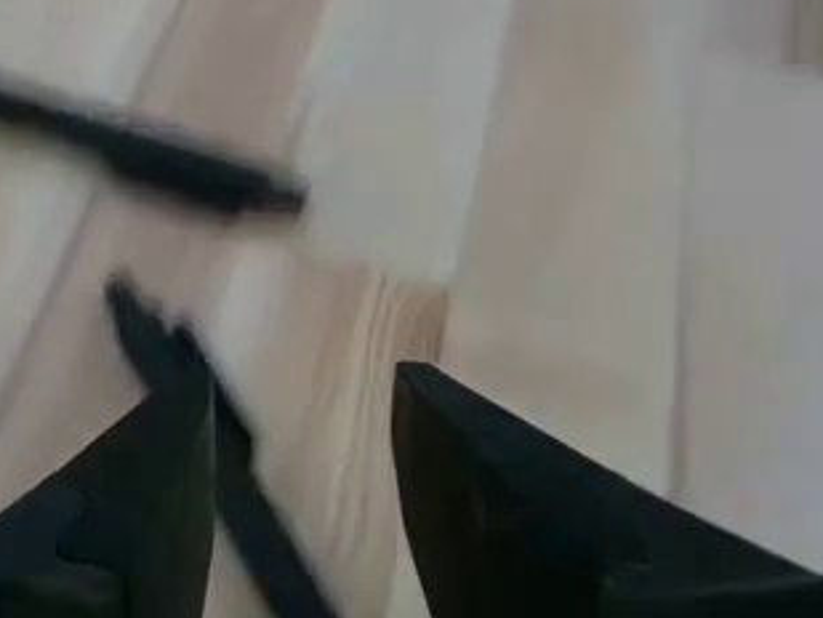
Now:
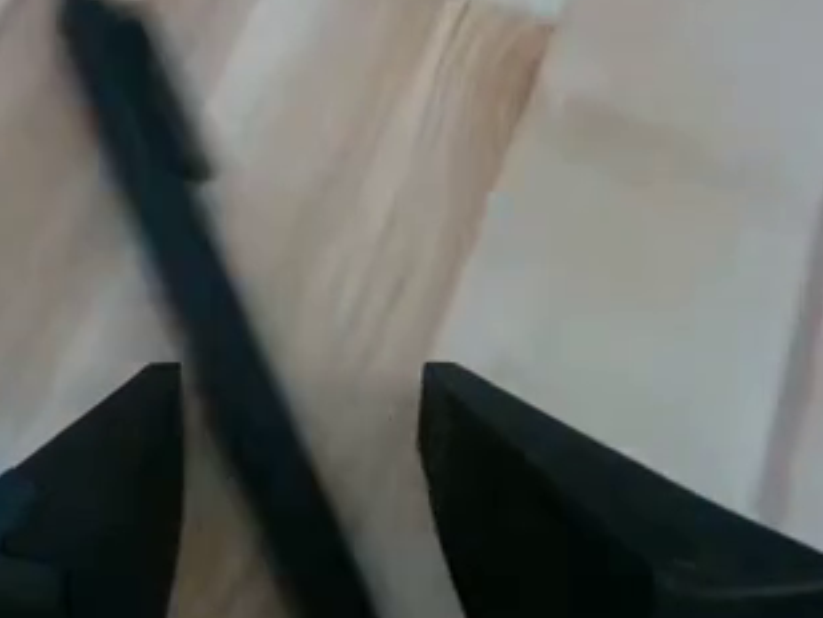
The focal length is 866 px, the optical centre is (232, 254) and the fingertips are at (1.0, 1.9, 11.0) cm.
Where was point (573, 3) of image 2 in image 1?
[462, 271]
